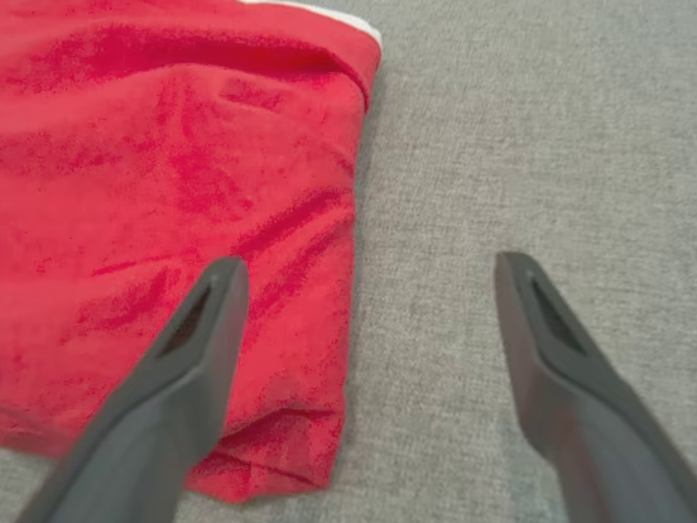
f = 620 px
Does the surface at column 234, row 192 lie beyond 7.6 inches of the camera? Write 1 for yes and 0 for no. 0
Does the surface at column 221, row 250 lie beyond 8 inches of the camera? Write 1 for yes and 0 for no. 0
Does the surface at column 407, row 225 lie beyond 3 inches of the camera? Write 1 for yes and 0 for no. 1
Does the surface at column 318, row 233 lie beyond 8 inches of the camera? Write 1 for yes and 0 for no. 0
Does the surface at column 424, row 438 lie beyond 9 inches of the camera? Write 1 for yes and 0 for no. 0
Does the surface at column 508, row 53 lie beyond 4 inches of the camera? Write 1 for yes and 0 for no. 1
